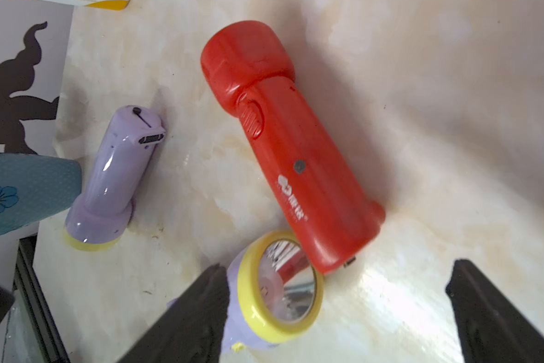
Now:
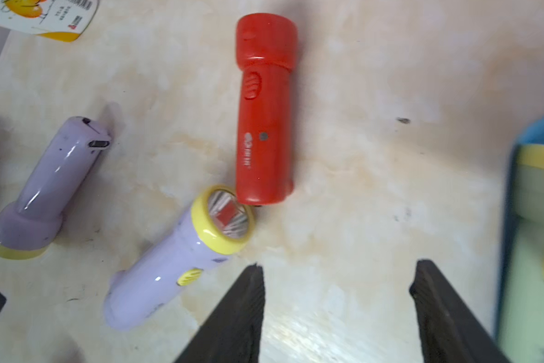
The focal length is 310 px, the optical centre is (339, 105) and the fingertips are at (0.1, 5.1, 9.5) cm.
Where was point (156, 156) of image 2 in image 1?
[209, 160]
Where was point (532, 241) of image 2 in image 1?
out of view
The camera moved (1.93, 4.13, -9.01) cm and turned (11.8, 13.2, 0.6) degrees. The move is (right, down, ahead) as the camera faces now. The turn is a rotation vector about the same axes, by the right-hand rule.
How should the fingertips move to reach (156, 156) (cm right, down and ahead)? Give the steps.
Same point in image 1: (209, 160)
Lens distortion: small
Without the rotation = (209, 160) rotated by (-11.8, -13.2, -0.6) degrees = (102, 245)
Parallax in y = 245 - 156 = 89 px
Pixels from centre = 245 - 105 = 140 px
Depth = (focal length · move down - pixels from centre · move ahead) / parallax = (310 · 4.13 - 140 · (-9.01)) / 89 = (1280.3 - (-1261.4)) / 89 = 2541.7 / 89 = 28.6 cm
Right of the camera ≈ -16.9 cm
Down from the camera ≈ 4.4 cm
Offset = (right, down, depth) - fingertips = (-16.9, 4.4, 28.6) - (0.1, 5.1, 9.5) = (-17.0, -0.7, 19.1) cm
Between the fingers? no
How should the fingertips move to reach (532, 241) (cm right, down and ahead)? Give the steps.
Same point in image 1: out of view, so can't triangulate
Estimated depth ≈ 14.0 cm
Right of the camera ≈ 8.8 cm
Down from the camera ≈ 5.7 cm
Offset = (right, down, depth) - fingertips = (8.8, 5.7, 14.0) - (0.1, 5.1, 9.5) = (8.7, 0.6, 4.5) cm
Between the fingers? no
